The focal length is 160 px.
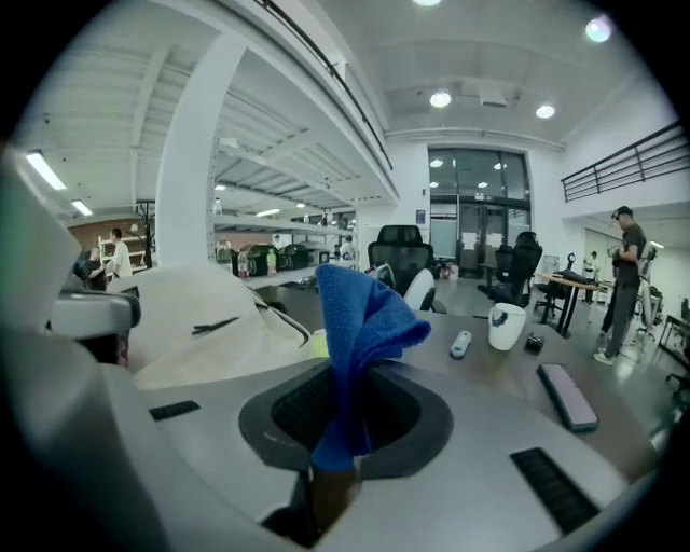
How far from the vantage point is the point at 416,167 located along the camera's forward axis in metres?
4.447

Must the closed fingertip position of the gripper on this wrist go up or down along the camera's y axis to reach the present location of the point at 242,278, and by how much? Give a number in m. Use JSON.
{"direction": "up", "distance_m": 0.051}

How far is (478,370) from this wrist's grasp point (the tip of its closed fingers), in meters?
0.315

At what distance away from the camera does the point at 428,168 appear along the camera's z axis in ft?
14.118

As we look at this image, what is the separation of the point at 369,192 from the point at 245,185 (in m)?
4.096

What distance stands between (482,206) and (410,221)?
7.999 feet

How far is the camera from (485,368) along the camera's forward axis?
0.781 ft

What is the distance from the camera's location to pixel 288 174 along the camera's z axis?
1.104 metres

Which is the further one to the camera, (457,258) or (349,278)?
(457,258)

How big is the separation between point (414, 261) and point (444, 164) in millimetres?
5478

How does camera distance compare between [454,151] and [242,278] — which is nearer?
[242,278]

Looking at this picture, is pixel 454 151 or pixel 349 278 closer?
pixel 349 278

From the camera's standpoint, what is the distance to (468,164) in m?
3.916

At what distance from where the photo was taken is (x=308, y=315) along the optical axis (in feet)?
1.616

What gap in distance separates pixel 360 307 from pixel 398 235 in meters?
1.259

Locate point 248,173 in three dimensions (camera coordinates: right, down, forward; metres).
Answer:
(-0.783, -0.831, 1.034)

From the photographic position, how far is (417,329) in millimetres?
99

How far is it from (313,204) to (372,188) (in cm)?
278.2

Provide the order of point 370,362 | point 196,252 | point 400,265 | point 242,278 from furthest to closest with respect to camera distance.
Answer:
1. point 400,265
2. point 242,278
3. point 196,252
4. point 370,362

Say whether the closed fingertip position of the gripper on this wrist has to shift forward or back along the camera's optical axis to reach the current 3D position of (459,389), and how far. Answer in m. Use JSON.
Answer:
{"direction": "back", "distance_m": 0.051}

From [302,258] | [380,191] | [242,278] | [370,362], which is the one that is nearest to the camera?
[370,362]

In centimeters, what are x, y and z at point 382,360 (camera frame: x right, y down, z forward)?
(2.1, 5.0, 9.2)

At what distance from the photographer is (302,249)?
1601mm

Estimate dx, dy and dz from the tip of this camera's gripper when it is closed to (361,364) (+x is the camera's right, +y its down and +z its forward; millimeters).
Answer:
(15, -4, -21)

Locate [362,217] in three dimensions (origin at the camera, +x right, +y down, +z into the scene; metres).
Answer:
(0.538, -2.204, 5.636)

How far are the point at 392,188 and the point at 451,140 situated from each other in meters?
2.754

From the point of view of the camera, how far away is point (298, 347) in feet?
0.634
